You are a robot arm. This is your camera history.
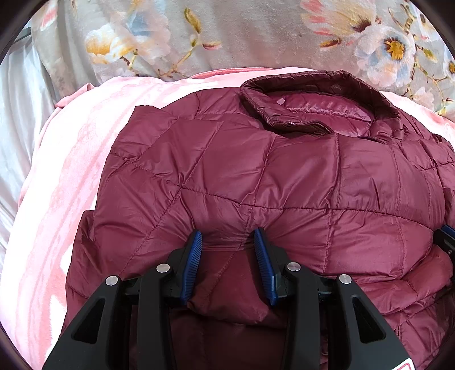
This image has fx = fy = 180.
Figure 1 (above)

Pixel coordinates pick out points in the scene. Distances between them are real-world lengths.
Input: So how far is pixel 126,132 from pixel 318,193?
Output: Straight line: 18.8 cm.
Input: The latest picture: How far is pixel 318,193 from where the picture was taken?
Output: Maybe 10.9 cm.
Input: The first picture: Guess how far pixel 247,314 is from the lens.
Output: It's 7.5 cm away.
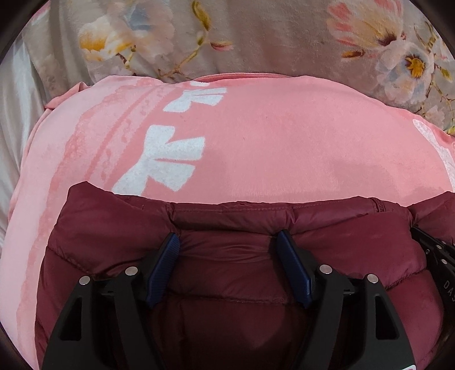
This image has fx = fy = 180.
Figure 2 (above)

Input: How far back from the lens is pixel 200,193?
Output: It's roughly 16.8 cm from the lens.
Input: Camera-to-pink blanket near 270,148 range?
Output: The pink blanket near 270,148 sits about 19.4 cm away.
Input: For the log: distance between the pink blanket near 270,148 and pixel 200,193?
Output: About 9.4 cm.
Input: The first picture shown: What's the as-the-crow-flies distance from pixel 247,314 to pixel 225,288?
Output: ~2.0 cm
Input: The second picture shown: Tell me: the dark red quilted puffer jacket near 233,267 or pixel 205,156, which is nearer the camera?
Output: Going with the dark red quilted puffer jacket near 233,267.
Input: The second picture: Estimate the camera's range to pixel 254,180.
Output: 17.4 cm or so.
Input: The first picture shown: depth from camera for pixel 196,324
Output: Looks like 8.4 cm.
